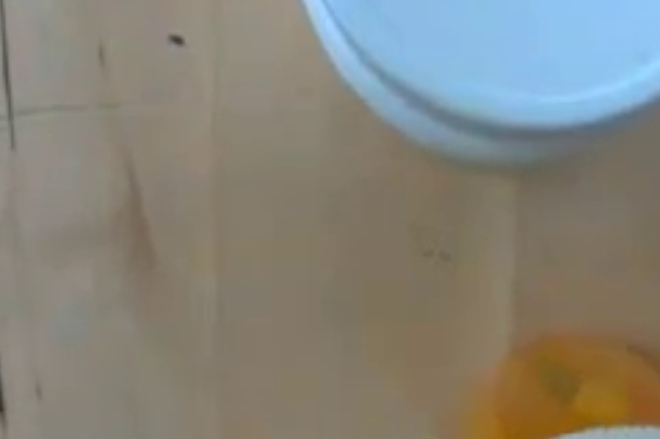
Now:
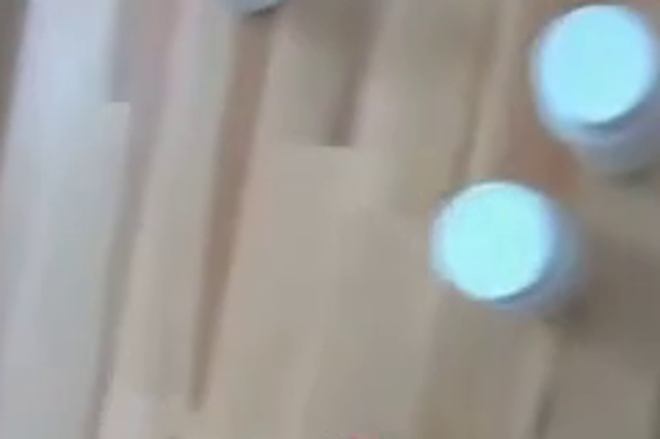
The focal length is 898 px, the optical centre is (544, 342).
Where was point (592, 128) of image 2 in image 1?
out of view
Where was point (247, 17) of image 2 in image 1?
out of view
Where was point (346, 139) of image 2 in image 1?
out of view
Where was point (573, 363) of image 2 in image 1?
out of view
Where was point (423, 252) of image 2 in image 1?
out of view
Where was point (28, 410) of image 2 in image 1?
out of view
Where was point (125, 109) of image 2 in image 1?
out of view
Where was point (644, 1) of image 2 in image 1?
out of view
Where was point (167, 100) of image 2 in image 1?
out of view
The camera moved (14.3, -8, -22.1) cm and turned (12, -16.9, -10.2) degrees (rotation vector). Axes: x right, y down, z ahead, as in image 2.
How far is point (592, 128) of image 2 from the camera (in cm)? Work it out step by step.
In image 1: out of view, so can't triangulate
Depth: about 26.9 cm
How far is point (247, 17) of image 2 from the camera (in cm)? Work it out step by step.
In image 1: out of view, so can't triangulate
Depth: about 36.3 cm
